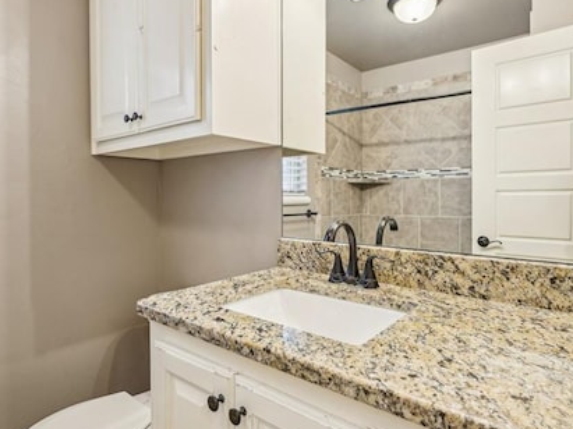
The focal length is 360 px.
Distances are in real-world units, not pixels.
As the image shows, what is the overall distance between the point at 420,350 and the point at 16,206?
1.48 m

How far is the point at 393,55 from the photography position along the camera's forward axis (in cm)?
121

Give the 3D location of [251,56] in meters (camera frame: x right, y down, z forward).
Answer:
(-0.12, -0.54, 1.21)

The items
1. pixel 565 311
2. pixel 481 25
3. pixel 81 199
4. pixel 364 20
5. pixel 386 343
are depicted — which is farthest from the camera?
pixel 81 199

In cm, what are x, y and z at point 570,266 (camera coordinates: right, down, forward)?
(69, 13, 86)

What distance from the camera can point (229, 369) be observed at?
774 mm

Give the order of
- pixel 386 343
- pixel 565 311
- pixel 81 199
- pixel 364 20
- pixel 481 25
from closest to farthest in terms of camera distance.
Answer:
pixel 386 343 → pixel 565 311 → pixel 481 25 → pixel 364 20 → pixel 81 199

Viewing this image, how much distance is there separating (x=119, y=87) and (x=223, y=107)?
555mm

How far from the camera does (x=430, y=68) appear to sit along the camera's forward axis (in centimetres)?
113

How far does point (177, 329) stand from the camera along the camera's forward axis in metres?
0.87

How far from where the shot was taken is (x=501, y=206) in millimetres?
1006

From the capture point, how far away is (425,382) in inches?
21.3

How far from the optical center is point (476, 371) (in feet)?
1.87

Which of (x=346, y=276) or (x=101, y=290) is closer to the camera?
(x=346, y=276)

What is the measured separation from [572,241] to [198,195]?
4.54 feet

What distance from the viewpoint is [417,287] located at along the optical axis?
108cm

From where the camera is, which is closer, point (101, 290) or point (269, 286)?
point (269, 286)

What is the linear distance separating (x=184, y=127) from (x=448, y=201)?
0.86 metres

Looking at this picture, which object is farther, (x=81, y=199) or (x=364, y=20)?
(x=81, y=199)

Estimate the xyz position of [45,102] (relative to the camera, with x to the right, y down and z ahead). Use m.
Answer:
(-0.95, -0.45, 1.46)

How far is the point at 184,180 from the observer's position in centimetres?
174

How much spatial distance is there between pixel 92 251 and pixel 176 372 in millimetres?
963

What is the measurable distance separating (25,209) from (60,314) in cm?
45
